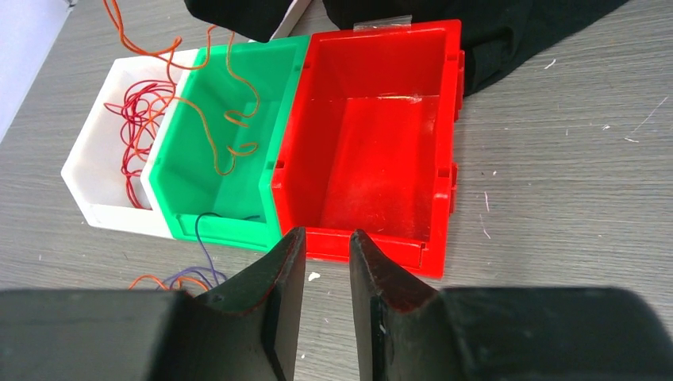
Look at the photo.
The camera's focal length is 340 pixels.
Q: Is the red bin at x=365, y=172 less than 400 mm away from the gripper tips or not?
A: yes
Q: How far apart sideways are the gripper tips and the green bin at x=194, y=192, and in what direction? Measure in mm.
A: left 128 mm
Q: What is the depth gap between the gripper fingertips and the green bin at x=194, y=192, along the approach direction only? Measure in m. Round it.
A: about 0.13 m
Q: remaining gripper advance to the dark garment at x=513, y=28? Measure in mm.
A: about 194 mm
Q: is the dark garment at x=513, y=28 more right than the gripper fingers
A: yes
